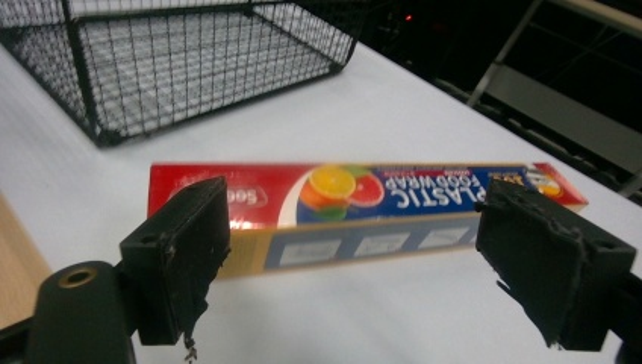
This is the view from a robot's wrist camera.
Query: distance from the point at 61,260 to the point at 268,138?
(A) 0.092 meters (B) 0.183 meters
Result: B
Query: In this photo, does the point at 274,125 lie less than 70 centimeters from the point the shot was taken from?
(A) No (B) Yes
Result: B
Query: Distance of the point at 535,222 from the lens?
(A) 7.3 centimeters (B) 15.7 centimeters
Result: A
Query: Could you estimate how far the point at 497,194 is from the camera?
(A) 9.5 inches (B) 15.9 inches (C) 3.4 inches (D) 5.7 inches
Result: C
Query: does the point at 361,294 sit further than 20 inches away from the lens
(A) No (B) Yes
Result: A
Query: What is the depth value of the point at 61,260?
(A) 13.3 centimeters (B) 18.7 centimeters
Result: B
